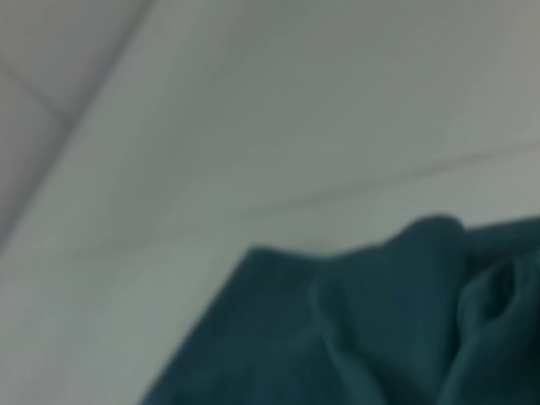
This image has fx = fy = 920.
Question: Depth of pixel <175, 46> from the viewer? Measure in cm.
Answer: about 99.7 cm

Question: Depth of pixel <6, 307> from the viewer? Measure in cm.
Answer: about 84.0 cm

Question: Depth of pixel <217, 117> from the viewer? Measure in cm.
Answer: about 78.1 cm

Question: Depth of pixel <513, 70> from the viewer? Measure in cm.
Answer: about 52.0 cm

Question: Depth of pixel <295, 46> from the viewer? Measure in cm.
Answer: about 76.0 cm

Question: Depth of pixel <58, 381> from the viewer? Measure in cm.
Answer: about 66.1 cm

